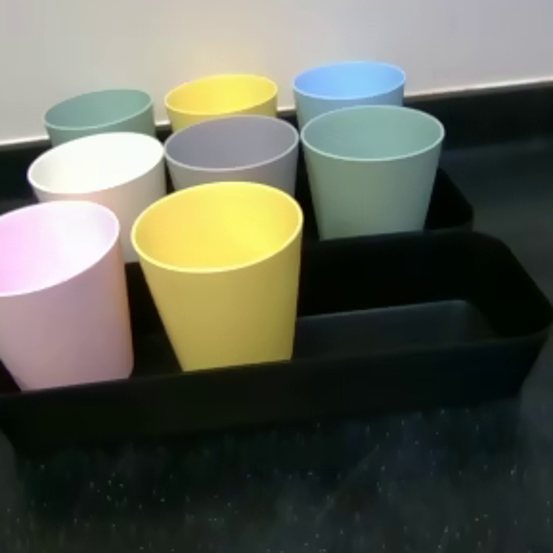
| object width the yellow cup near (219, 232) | 6.4 cm |
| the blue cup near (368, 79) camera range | 41.3 cm |
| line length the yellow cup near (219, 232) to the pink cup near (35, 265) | 9.0 cm |
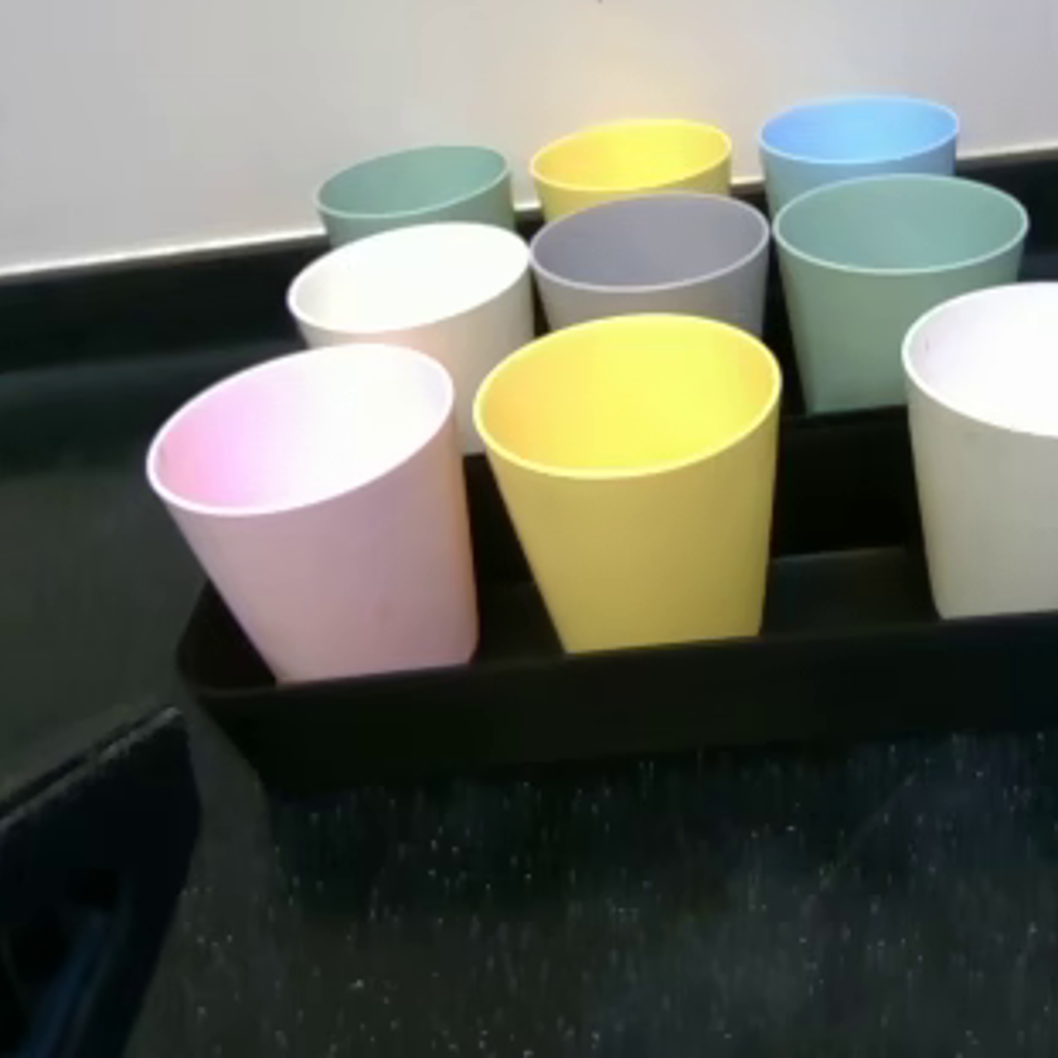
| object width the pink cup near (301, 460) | 6.8 cm |
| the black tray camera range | 27.1 cm |
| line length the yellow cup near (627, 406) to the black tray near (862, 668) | 9.6 cm |
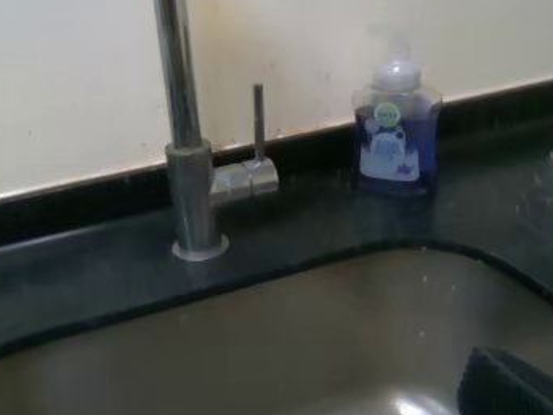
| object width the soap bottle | 7.2 cm |
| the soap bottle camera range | 47.7 cm |
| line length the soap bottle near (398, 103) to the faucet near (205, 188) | 20.2 cm |
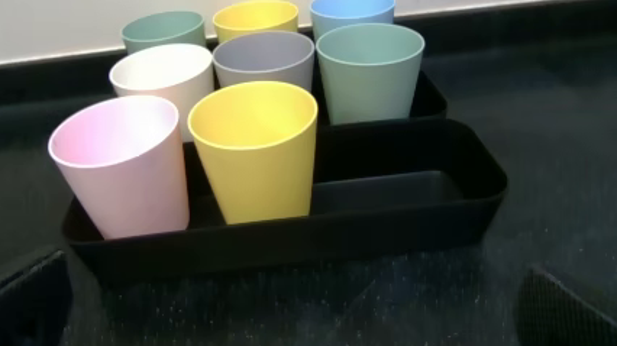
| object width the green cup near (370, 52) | 6.8 cm |
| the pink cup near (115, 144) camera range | 29.8 cm |
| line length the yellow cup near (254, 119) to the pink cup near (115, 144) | 9.0 cm |
